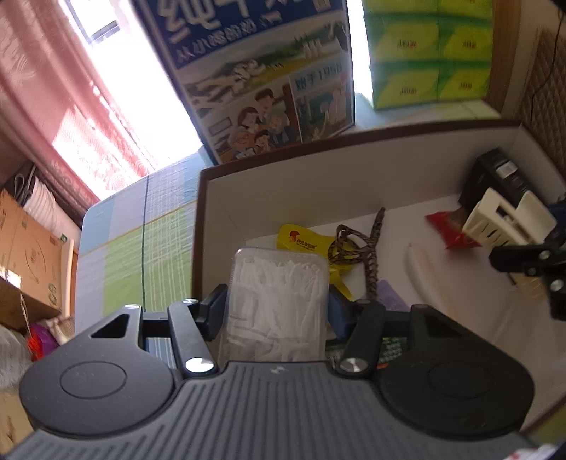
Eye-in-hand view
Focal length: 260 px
the surface at column 451, row 184 camera range (metres): 0.251
the white storage box @ column 283, row 187 depth (from camera) (metres): 0.236
